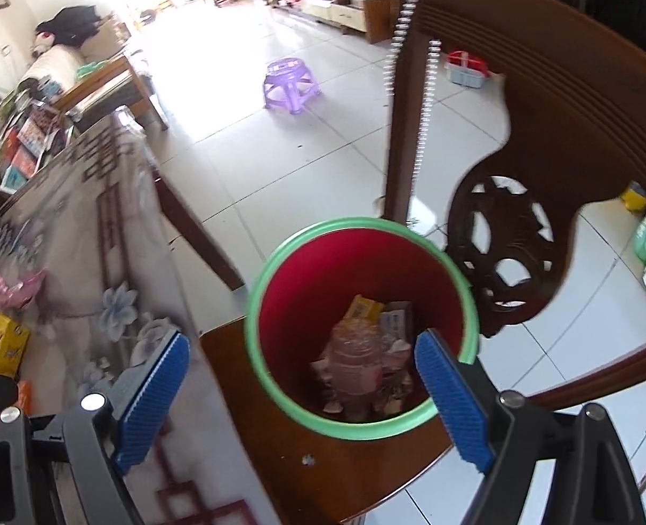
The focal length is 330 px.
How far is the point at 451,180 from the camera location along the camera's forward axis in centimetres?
123.1

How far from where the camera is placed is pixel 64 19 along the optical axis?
168.0 centimetres

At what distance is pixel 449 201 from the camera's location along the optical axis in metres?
1.19

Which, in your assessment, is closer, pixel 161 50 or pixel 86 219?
pixel 86 219

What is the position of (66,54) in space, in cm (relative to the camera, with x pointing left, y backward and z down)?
(204.5, -161.2, -166.0)

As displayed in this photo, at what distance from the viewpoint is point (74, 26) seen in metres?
1.76

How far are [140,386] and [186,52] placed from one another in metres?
3.43

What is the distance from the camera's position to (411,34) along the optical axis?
0.855ft

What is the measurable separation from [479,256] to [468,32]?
0.24 meters

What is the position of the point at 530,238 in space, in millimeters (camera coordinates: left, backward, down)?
(-195, -263, -20)

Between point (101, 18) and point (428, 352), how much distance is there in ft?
12.32

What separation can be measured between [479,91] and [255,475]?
192.6cm

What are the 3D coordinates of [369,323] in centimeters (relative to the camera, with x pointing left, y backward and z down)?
(-5.7, -39.1, 7.3)

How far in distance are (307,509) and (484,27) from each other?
656mm

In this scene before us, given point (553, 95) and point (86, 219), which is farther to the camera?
point (86, 219)

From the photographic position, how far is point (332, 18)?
206.8 cm

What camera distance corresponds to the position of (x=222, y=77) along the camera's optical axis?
2.03 m

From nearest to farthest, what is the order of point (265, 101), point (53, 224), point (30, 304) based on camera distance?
point (30, 304) → point (53, 224) → point (265, 101)

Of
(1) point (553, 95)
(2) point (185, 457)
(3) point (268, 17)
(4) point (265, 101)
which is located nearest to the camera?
(1) point (553, 95)

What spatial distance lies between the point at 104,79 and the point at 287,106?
1.14 meters

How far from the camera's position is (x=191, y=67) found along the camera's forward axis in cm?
224.7

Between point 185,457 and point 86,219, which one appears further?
point 86,219

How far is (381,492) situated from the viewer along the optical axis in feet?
1.40
